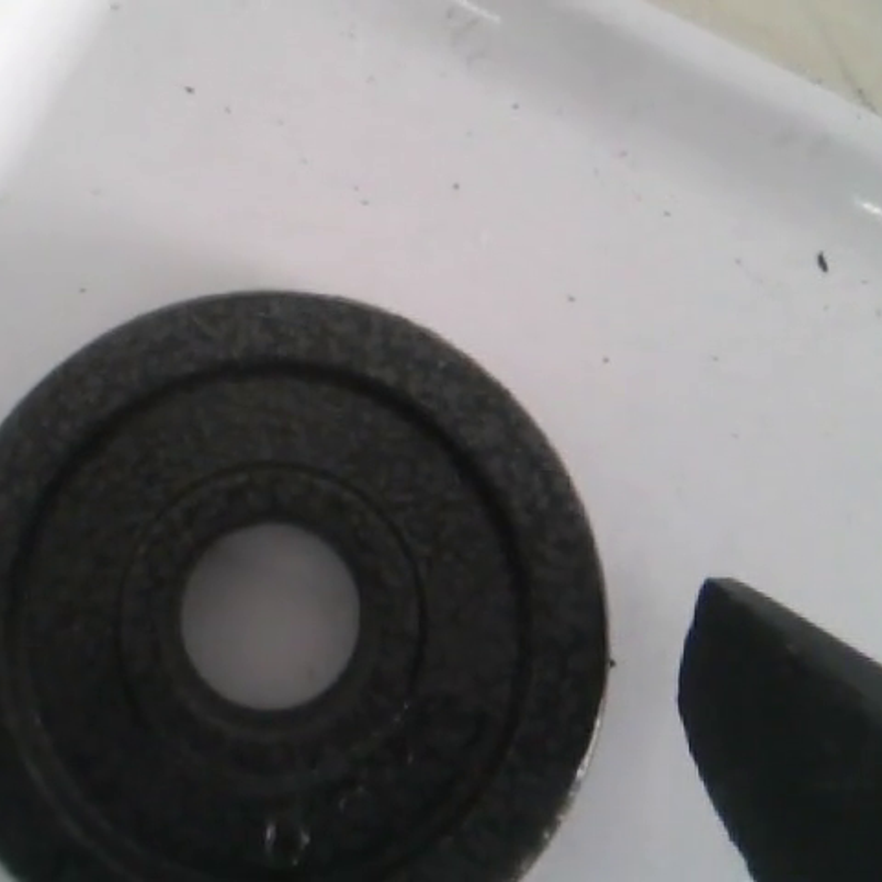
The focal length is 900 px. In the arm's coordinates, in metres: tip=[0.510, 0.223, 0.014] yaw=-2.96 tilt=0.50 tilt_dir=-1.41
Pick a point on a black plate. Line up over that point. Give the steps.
Black plate: pixel (282, 737)
Where the gripper would land: (307, 634)
Gap right in the picture ~ -0.003 m
Gap up in the picture ~ -0.012 m
Picture right, in the arm's axes = (cos(yaw), sin(yaw)) = (cos(-2.96), sin(-2.96)) = (-0.984, -0.181)
Picture up, in the arm's axes = (-sin(yaw), cos(yaw)) = (0.181, -0.984)
Move = gap right * picture right + gap up * picture up = -0.003 * (-0.984, -0.181) + (-0.012) * (0.181, -0.984) = (0.001, 0.012) m
Target = tip + move = (0.510, 0.223) + (0.001, 0.012) = (0.511, 0.235) m
Length of the move = sqrt(0.001**2 + 0.012**2) = 0.012 m
Already lined up (within 0.02 m)? 0.012 < 0.02, so yes
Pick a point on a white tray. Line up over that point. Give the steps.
White tray: pixel (282, 166)
Where the gripper would land: (307, 634)
Gap right in the picture ~ -0.005 m
Gap up in the picture ~ 0.073 m
Picture right, in the arm's axes = (cos(yaw), sin(yaw)) = (cos(-2.96), sin(-2.96)) = (-0.984, -0.181)
Picture up, in the arm's axes = (-sin(yaw), cos(yaw)) = (0.181, -0.984)
Move = gap right * picture right + gap up * picture up = -0.005 * (-0.984, -0.181) + 0.073 * (0.181, -0.984) = (0.018, -0.071) m
Target = tip + move = (0.510, 0.223) + (0.018, -0.071) = (0.528, 0.152) m
Length of the move = sqrt(0.018**2 + (-0.071)**2) = 0.073 m
Already lined up (within 0.02 m)? 0.073 >= 0.02, so no
